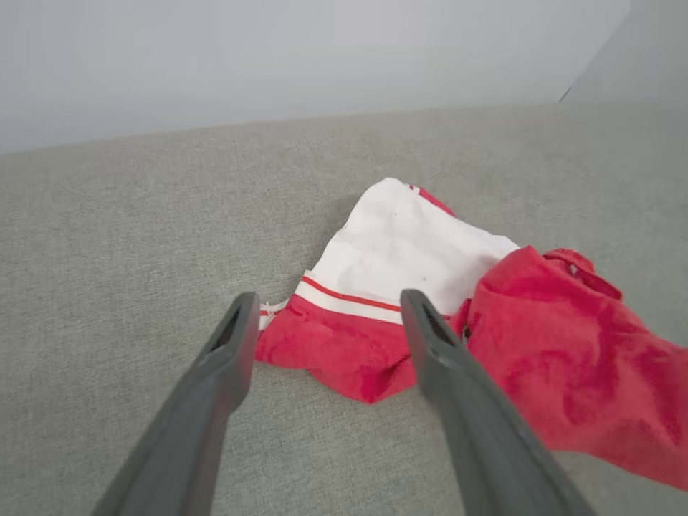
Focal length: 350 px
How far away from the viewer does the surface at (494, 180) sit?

It's roughly 0.345 m from the lens.

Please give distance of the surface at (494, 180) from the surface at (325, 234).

Roughly 0.184 m.

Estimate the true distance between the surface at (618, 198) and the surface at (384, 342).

Estimated: 0.326 m.

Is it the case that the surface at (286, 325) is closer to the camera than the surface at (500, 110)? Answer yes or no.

yes

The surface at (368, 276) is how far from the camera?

Its depth is about 0.230 m.

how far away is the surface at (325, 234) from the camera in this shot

I'd estimate 0.272 m.

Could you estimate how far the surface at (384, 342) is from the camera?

Depth: 0.206 m.

